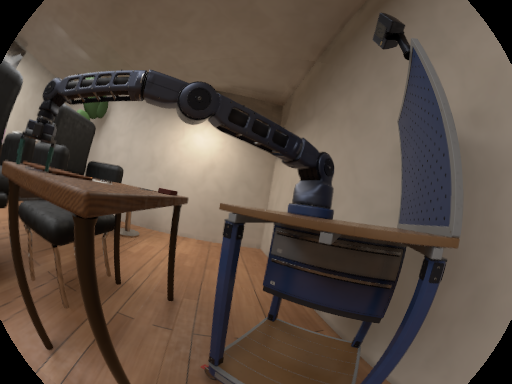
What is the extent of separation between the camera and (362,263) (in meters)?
0.500

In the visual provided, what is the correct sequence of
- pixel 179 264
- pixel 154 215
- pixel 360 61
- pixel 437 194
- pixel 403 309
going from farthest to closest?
pixel 154 215 → pixel 179 264 → pixel 360 61 → pixel 403 309 → pixel 437 194

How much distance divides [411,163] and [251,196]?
115.16 inches

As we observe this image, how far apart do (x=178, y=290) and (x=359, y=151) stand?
185.3 centimetres

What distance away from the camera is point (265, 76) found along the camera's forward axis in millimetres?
2631

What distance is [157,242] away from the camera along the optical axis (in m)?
2.282

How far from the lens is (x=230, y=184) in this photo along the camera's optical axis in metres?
3.248

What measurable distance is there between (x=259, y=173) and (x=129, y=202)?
306.8cm

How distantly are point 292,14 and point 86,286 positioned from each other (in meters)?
2.703

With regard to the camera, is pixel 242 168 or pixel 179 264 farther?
pixel 242 168

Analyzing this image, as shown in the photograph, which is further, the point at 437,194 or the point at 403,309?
the point at 403,309

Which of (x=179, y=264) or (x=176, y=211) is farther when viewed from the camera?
(x=179, y=264)

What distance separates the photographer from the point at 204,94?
15.46 inches

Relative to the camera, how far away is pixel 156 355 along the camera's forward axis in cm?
47.3

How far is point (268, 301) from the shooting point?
52.47 inches

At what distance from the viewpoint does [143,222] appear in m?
2.866

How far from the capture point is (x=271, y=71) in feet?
8.101

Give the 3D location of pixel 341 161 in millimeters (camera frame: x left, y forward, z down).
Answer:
(-734, 1339, -262)

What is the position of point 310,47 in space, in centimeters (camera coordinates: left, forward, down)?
(-77.5, 175.3, -205.4)

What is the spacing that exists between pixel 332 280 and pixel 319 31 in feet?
8.576

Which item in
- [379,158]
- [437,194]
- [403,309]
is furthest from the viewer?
[379,158]

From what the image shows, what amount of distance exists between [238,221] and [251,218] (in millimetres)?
62

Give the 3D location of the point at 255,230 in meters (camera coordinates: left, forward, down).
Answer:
(0.010, 3.307, 0.752)
